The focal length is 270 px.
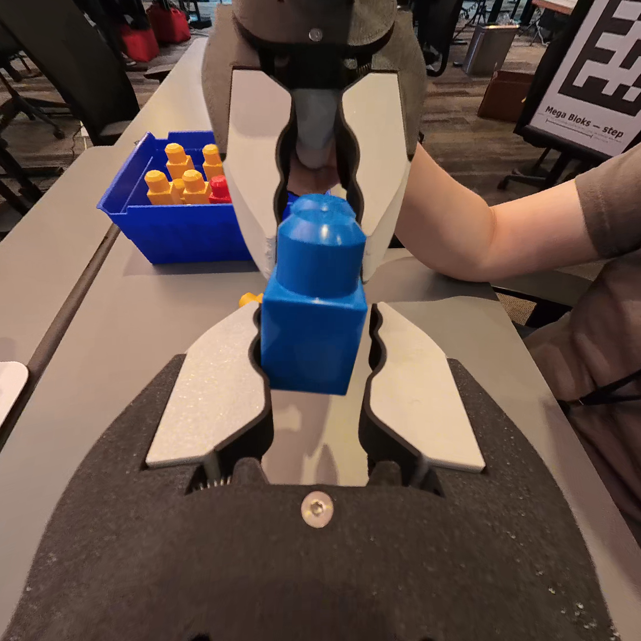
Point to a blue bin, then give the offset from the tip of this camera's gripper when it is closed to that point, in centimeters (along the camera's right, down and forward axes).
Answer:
(173, 232), offset (-19.4, -10.9, 21.3)

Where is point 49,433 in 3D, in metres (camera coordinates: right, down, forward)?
(-0.272, 0.114, 0.270)

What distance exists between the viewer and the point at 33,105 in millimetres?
2154

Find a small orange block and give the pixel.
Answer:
(248, 298)

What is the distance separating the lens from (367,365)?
32.1 cm

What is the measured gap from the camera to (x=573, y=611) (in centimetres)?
4.2

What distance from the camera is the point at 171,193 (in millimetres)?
384

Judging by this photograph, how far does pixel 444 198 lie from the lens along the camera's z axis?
296 millimetres

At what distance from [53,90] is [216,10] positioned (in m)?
4.26

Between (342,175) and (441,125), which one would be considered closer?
(342,175)

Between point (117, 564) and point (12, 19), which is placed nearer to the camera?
point (117, 564)

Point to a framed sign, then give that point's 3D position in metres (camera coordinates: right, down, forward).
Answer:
(589, 69), at (0.524, -0.488, 0.523)

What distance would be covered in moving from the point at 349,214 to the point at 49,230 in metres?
0.59

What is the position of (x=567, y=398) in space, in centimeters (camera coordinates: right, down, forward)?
(30.7, 9.7, 33.5)

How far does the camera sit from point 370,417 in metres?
0.07

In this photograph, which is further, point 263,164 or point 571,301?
point 571,301

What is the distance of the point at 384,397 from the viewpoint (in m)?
0.08

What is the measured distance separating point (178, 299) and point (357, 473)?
0.31 meters

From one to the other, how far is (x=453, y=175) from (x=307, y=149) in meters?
2.21

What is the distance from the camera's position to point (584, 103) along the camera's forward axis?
553 millimetres
